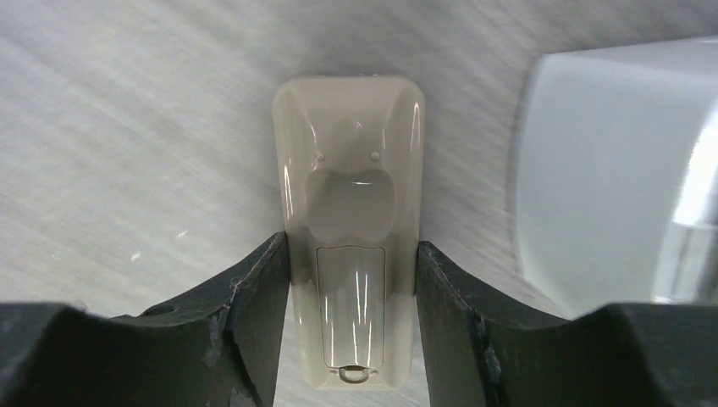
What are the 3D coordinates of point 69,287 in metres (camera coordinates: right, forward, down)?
(-0.128, 0.159, 0.036)

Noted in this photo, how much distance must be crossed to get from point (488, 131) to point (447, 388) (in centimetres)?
9.1

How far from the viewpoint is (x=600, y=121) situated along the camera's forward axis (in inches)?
3.98

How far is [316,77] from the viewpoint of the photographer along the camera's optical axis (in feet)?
0.410

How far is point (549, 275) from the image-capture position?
13.6cm

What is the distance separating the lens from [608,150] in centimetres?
9.8

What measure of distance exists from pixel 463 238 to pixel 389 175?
1.95 inches

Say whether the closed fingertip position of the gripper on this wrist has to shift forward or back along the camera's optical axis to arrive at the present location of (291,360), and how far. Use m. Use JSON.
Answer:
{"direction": "forward", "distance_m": 0.027}

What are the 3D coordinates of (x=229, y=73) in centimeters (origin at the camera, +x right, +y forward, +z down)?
(-4.6, 12.9, -4.6)

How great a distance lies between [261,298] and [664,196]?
0.102 meters

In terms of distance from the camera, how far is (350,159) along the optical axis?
12.4 cm

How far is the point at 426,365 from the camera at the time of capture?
0.407 feet

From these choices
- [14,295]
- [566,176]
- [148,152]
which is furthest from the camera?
[14,295]

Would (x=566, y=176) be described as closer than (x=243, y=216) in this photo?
Yes

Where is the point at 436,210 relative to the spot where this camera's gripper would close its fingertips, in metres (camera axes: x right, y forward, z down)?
(0.034, 0.000, -0.014)

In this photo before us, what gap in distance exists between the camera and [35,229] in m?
0.149

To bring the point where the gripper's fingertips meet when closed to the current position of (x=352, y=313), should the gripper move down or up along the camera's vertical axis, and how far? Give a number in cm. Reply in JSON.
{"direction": "down", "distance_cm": 2.6}

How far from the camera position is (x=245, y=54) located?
127 mm

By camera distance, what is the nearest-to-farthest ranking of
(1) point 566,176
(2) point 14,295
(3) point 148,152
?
(1) point 566,176 → (3) point 148,152 → (2) point 14,295

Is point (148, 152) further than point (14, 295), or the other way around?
point (14, 295)

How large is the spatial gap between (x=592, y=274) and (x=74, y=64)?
18.4 cm

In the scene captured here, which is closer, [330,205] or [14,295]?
[330,205]

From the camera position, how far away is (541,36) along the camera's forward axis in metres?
0.126

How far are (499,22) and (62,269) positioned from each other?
0.200 meters

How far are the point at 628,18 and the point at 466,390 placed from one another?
134 mm

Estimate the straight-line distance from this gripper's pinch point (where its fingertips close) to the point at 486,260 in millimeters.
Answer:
59

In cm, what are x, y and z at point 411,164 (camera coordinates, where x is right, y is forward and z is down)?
(1.7, 12.9, -1.4)
